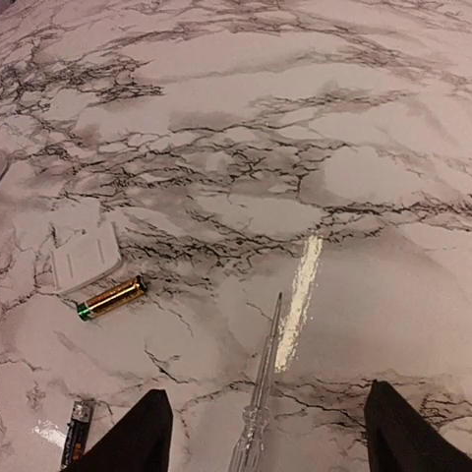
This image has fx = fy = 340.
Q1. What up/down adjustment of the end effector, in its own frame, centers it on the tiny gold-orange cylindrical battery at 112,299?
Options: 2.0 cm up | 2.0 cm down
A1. 2.0 cm down

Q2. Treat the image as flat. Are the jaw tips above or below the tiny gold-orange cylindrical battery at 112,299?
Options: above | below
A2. below

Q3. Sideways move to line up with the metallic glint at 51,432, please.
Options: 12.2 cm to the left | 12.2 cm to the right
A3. 12.2 cm to the left

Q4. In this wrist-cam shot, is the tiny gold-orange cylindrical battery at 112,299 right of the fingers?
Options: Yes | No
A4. No

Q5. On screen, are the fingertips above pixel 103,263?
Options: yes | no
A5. no

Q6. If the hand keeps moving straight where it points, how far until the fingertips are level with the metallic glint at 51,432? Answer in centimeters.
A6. 1.8 cm

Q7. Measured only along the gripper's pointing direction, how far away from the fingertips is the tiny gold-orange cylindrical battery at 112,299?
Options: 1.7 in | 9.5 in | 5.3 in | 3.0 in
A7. 3.0 in

